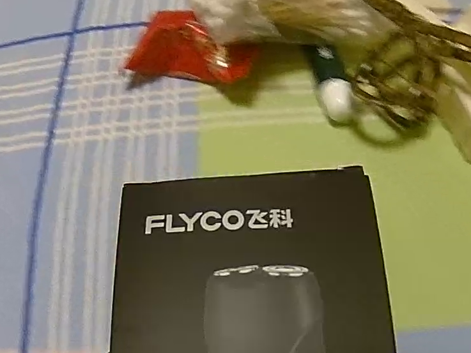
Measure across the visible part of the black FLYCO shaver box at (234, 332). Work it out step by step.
Real size ~ 7.5 cm
Endpoints: (111, 342), (391, 321)
Size in pixels = sqrt((391 - 111)**2 + (342 - 321)**2) = 281 px
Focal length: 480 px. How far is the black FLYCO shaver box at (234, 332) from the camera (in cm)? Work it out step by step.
Distance = focal length * real size / size in pixels = 480 * 7.5 / 281 = 12.8 cm
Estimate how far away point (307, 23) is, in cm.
19.4
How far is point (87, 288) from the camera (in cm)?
17.7
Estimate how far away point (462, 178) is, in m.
0.195
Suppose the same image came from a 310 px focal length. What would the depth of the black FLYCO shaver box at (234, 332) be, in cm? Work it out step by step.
Distance = focal length * real size / size in pixels = 310 * 7.5 / 281 = 8.3 cm
